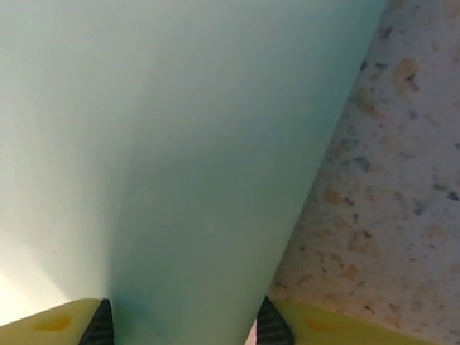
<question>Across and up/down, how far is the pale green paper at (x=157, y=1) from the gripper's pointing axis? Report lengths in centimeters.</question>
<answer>The gripper should go 0.5 centimeters left and 5.5 centimeters up.</answer>
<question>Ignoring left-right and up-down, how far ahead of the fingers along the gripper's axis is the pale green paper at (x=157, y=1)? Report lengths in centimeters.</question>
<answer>2.0 centimeters ahead.</answer>
